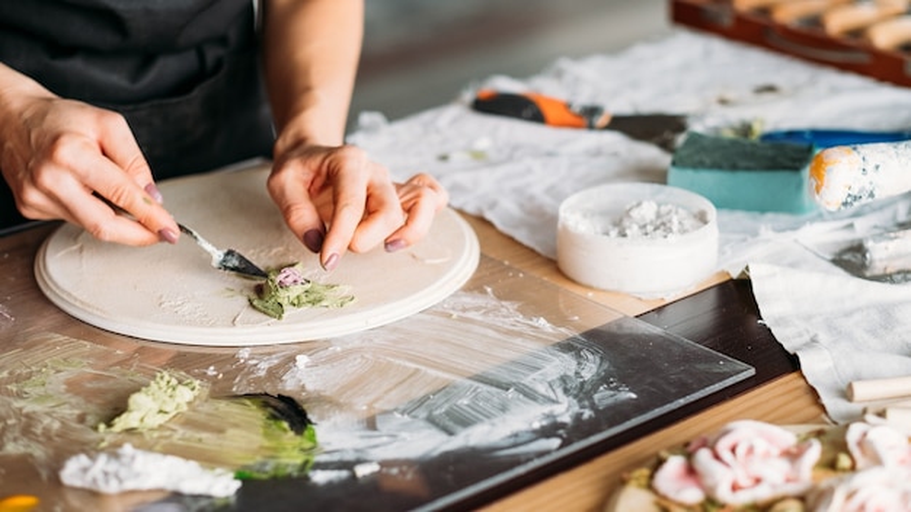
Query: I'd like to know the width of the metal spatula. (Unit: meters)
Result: 0.015 metres
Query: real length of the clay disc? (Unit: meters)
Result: 0.296 metres
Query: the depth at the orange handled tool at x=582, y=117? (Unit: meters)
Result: 1.441 metres
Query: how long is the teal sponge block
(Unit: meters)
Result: 0.100 metres
